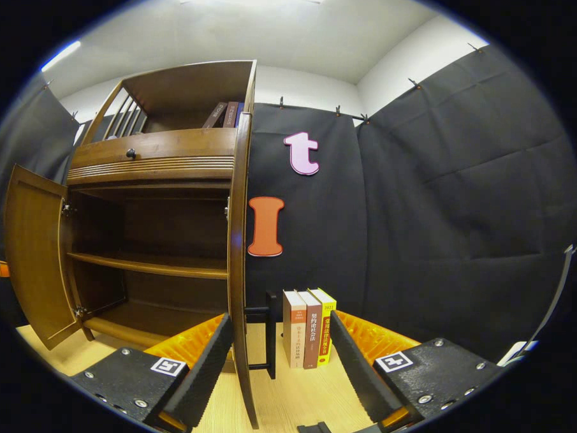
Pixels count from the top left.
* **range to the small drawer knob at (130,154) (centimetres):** 38.8
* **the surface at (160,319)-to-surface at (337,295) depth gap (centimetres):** 40.7
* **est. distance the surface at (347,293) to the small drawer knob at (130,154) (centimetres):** 117.1
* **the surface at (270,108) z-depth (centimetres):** 115.7
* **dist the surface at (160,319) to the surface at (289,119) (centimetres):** 139.2
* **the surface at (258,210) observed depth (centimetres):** 98.6
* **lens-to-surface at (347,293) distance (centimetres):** 101.6
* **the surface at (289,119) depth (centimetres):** 116.0
